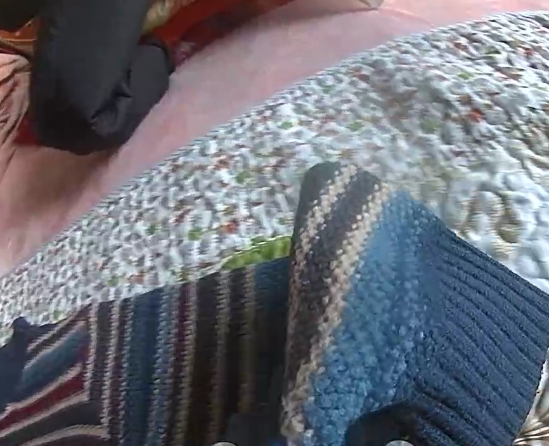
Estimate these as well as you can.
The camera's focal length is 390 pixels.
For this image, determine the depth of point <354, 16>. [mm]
Roughly 390 millimeters.
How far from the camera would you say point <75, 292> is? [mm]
Depth: 360 millimeters.
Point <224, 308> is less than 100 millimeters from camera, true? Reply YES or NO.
NO.
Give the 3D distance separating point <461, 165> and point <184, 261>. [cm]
approx 21.1 centimeters
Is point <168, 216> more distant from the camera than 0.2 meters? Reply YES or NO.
YES.
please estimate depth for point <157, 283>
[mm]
About 300 millimeters from the camera.
